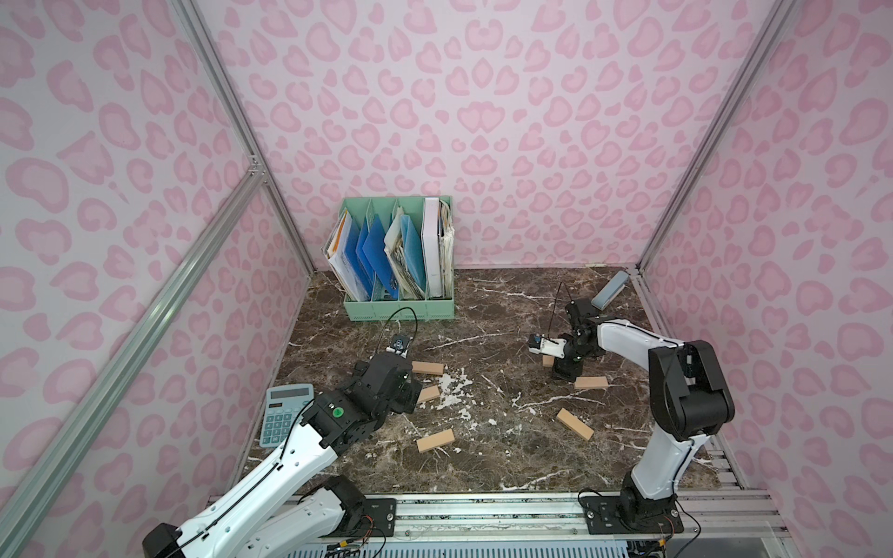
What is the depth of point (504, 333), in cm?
106.1
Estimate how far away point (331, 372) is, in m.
0.984
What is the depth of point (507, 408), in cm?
91.2
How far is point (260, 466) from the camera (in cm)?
45.5
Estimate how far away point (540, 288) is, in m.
1.178
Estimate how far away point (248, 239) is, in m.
0.939
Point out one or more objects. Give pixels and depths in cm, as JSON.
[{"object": "blue folders in organizer", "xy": [369, 257], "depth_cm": 100.8}, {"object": "green file organizer", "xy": [388, 258], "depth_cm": 97.2}, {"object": "wooden block", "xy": [445, 437], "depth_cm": 85.8}, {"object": "white folder in organizer", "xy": [431, 243], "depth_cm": 96.1}]
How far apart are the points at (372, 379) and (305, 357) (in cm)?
56.5
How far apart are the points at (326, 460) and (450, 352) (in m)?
0.562
